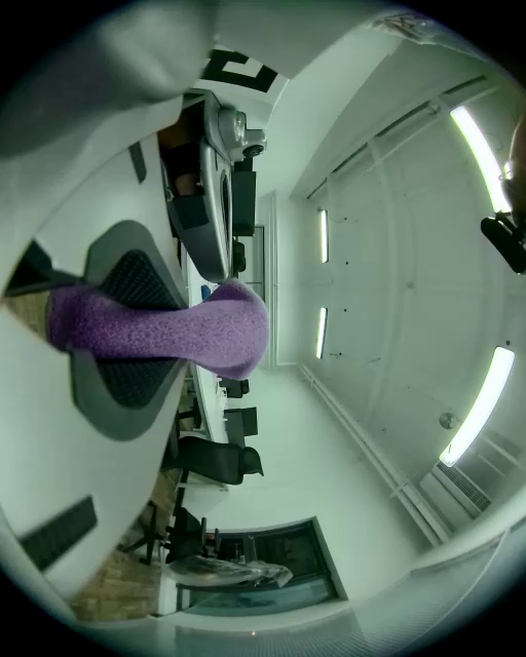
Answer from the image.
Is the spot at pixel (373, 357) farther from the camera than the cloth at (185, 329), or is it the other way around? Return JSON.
{"value": "spot at pixel (373, 357)"}
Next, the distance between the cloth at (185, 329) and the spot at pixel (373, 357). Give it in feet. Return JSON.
{"value_ft": 10.7}
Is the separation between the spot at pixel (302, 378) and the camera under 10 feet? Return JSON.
{"value": false}
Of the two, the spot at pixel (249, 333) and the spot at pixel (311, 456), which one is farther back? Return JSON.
{"value": "spot at pixel (311, 456)"}
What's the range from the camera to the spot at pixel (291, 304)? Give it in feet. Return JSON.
{"value_ft": 14.4}
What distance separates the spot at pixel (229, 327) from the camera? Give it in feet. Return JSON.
{"value_ft": 0.3}
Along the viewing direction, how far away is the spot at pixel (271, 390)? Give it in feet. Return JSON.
{"value_ft": 12.4}
